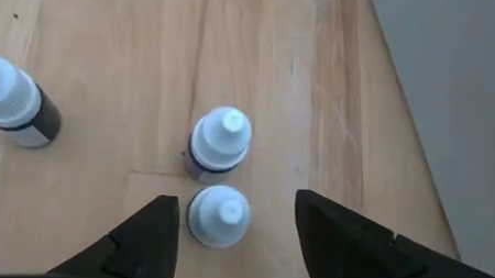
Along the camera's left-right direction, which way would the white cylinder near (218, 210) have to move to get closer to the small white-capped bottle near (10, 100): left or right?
Left
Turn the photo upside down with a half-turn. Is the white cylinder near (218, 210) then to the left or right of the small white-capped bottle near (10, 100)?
Left
